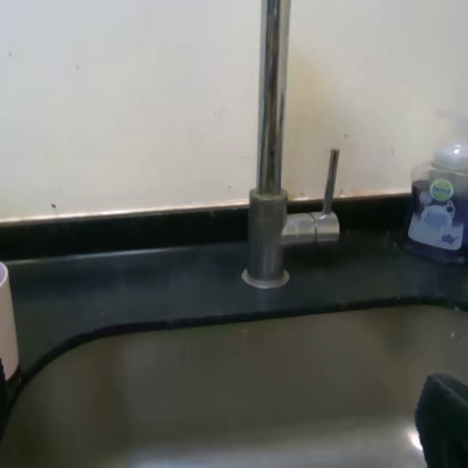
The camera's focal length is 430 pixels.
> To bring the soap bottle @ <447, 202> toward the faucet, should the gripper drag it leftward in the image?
Yes.
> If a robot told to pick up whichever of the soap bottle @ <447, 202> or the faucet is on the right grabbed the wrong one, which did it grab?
The faucet.
